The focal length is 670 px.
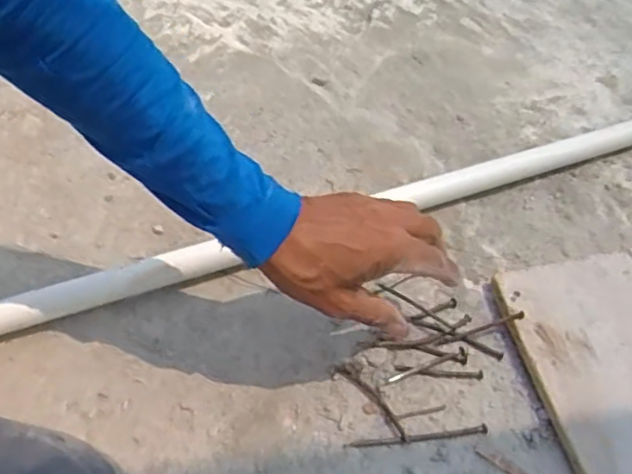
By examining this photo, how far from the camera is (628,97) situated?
2.534ft

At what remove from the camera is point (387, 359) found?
0.526m

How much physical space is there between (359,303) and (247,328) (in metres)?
0.126

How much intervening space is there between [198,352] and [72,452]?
118mm

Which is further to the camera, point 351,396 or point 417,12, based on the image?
point 417,12

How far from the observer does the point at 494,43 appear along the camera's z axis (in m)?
0.810

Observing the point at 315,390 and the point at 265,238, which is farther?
the point at 315,390

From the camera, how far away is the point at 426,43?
0.797m

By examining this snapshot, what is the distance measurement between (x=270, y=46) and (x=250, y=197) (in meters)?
0.413

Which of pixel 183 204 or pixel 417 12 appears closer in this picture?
pixel 183 204

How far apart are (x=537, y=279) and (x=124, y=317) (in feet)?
1.129

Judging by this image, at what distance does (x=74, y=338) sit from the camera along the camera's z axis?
20.49 inches

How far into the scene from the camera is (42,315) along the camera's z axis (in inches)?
20.16

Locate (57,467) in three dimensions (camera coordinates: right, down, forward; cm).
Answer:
(-16.4, 14.6, 42.4)

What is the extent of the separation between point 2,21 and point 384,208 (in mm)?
248

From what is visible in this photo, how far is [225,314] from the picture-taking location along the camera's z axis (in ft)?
1.772

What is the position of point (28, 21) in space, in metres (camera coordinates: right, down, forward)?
(-0.144, -0.108, 0.336)

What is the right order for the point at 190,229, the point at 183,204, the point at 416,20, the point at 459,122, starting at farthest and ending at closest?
1. the point at 416,20
2. the point at 459,122
3. the point at 190,229
4. the point at 183,204

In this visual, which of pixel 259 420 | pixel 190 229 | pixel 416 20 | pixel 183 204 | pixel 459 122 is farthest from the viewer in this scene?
pixel 416 20

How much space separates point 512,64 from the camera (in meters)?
0.787

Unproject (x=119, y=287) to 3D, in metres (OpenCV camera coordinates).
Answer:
(-0.156, 0.040, 0.531)

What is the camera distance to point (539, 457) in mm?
490

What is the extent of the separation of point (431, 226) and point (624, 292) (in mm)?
217
